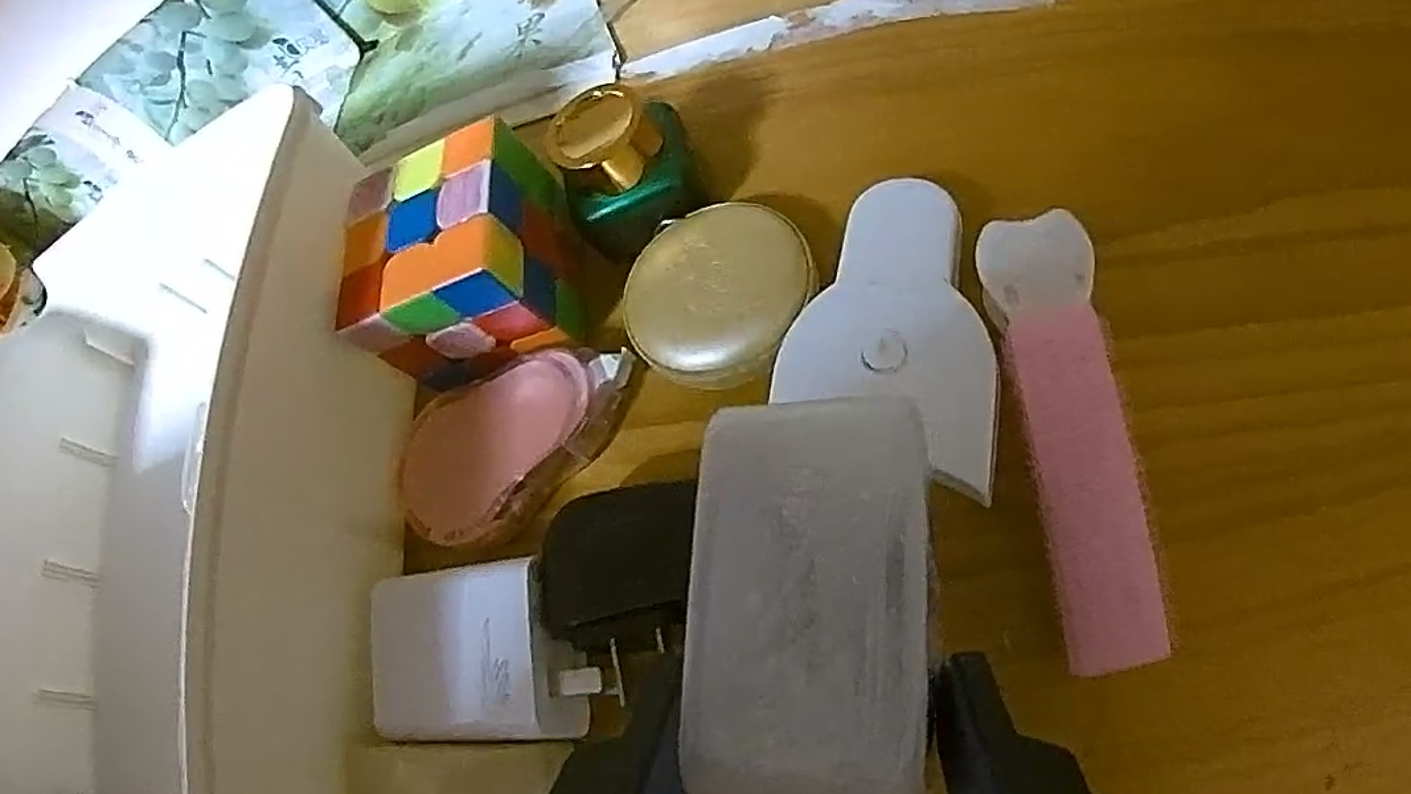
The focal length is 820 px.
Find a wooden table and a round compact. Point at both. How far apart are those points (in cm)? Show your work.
Wooden table: pixel (1405, 524), depth ~ 17.0 cm
Round compact: pixel (717, 293), depth ~ 21.3 cm
Difference across the image ~ 18.7 cm
Depth difference = 21.3 - 17.0 = 4.3 cm
Straight-line distance = sqrt(difference across the image**2 + depth difference**2) = sqrt(18.7**2 + 4.3**2) = 19.2 cm
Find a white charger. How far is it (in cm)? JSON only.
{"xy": [459, 657], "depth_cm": 19.0}
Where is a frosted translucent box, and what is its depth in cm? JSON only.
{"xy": [809, 604], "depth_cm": 10.3}
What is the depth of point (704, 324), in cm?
21.2
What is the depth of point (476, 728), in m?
0.18
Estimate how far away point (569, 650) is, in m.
0.20
